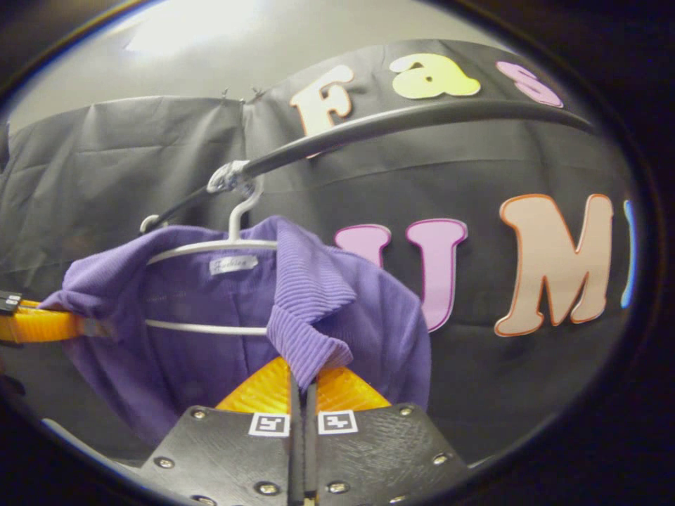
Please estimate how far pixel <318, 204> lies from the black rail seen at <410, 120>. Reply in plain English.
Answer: roughly 465 millimeters
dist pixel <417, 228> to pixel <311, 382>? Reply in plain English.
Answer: It comes to 389 millimeters.
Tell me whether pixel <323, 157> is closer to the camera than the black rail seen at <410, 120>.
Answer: No.
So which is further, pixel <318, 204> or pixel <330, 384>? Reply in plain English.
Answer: Pixel <318, 204>, by depth.
